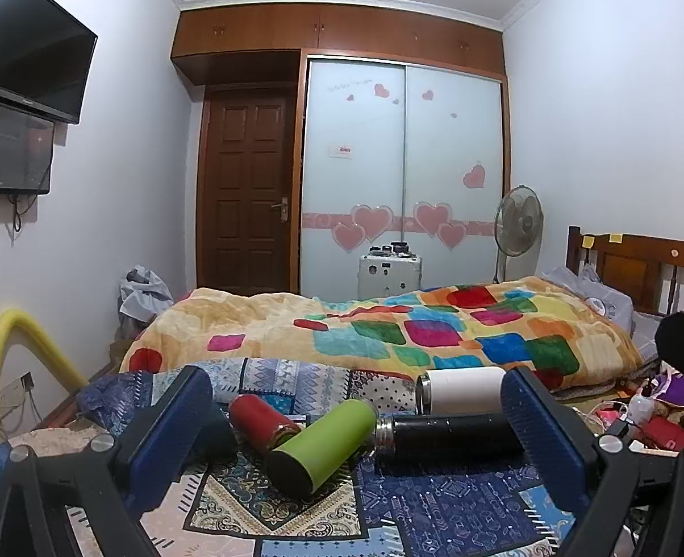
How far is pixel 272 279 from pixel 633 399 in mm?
2729

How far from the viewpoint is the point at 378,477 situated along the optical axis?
371mm

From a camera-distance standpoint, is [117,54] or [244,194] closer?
[117,54]

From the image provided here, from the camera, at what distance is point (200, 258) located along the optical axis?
2905 mm

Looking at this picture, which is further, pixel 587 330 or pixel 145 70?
pixel 145 70

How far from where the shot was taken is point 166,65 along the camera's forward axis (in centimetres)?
196.4

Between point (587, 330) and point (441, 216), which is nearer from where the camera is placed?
point (587, 330)

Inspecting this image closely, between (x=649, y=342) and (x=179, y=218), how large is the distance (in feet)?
10.266

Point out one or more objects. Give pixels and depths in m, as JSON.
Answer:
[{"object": "patterned cloth", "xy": [334, 540], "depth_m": 0.269}]

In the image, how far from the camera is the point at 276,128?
2753 mm

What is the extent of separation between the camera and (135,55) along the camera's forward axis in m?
1.506

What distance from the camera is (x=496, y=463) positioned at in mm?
373

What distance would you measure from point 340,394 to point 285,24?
247.5 cm

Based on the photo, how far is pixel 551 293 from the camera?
1223 millimetres

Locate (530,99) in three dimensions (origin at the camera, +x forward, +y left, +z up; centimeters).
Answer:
(191.3, -128.3, 122.6)

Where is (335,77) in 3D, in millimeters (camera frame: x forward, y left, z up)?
(2152, 58, 1395)

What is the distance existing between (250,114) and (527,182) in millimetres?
2297

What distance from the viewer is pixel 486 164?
2.302 meters
